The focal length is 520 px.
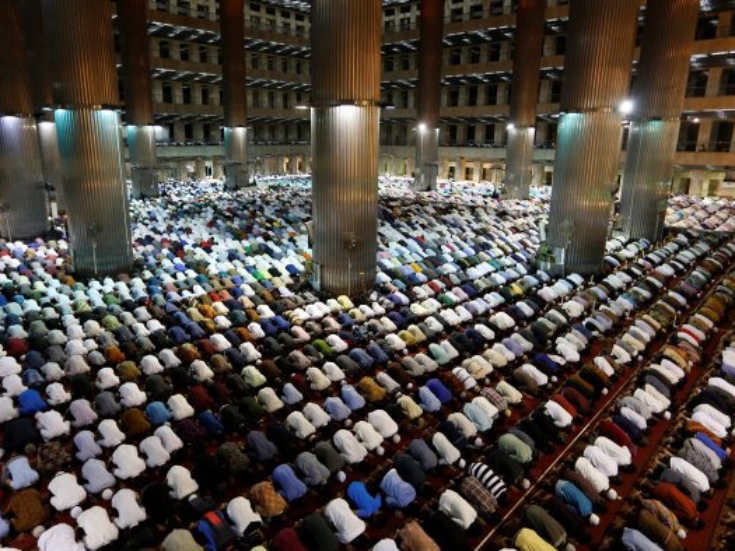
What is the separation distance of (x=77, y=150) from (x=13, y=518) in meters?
11.9

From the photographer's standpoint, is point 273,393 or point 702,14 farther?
point 702,14

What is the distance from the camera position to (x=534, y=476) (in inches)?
321

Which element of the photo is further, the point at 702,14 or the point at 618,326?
the point at 702,14

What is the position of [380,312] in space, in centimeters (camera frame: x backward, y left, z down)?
(-1346, -31, 95)

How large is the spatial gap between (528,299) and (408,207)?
14998mm

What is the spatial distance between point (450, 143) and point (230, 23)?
2266 centimetres

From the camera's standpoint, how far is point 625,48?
52.2 ft

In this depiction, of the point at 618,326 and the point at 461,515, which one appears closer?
the point at 461,515

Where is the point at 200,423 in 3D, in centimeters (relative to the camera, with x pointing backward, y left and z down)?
(-853, 276, 244)

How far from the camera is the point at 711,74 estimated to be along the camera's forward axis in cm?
3373

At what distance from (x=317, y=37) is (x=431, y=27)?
76.3ft

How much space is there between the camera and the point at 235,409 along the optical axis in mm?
8791

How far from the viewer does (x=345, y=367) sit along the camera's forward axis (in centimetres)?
1038

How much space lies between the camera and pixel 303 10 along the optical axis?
154 ft

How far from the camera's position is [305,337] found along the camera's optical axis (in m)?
12.0

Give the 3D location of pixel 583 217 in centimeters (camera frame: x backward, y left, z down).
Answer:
(-1719, -694, -188)

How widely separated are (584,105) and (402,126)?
36188mm

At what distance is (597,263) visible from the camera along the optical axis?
702 inches

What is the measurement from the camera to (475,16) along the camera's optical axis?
1689 inches

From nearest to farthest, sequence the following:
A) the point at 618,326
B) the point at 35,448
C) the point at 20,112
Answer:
the point at 35,448 → the point at 618,326 → the point at 20,112

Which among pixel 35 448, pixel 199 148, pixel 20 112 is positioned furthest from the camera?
pixel 199 148

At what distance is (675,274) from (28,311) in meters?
19.7
